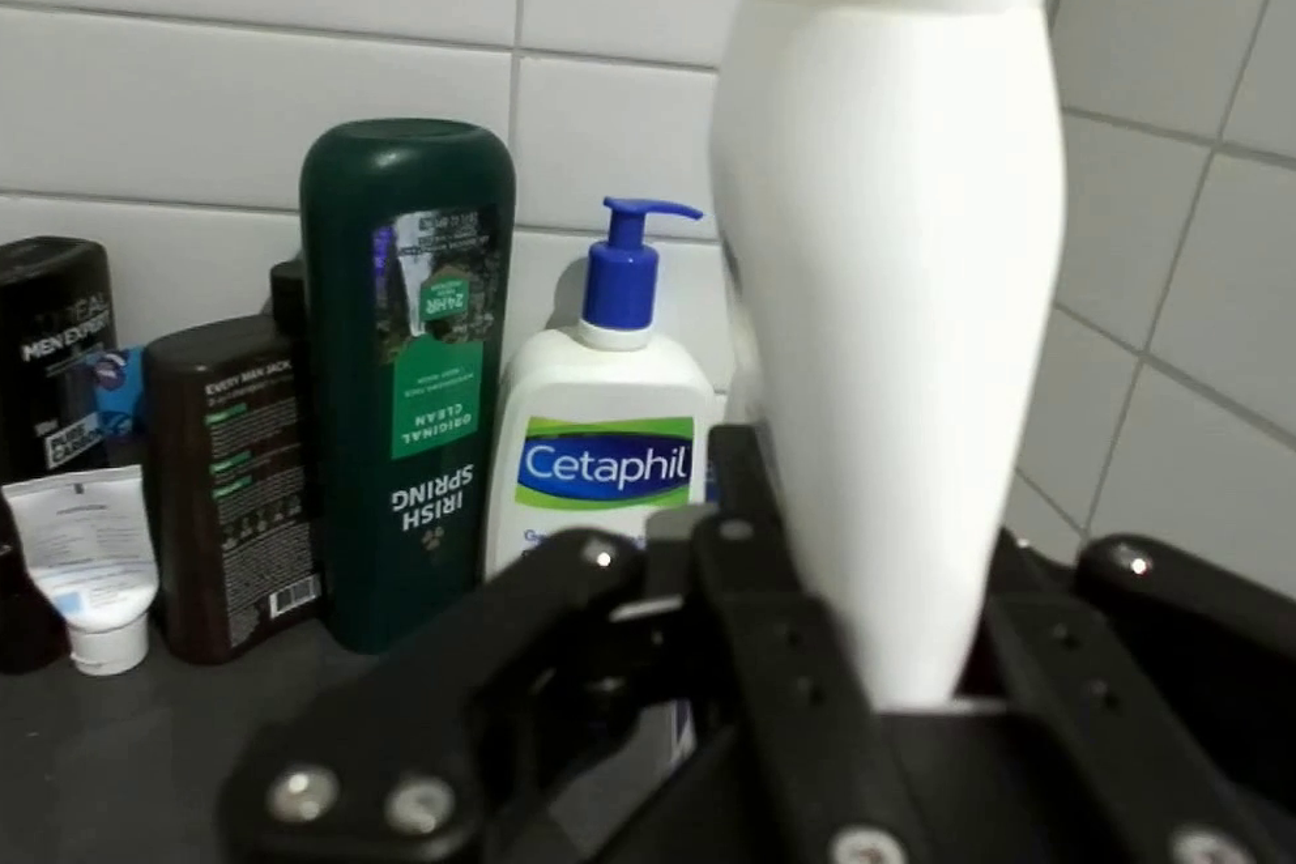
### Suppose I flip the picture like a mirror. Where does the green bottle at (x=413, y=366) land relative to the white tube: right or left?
left

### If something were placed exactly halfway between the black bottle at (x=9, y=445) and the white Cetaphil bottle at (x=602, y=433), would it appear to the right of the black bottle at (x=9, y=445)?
yes

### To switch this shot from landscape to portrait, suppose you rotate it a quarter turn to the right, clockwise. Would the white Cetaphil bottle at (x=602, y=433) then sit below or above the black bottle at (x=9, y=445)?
below

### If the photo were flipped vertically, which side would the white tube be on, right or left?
left

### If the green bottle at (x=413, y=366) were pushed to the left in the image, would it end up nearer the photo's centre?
no

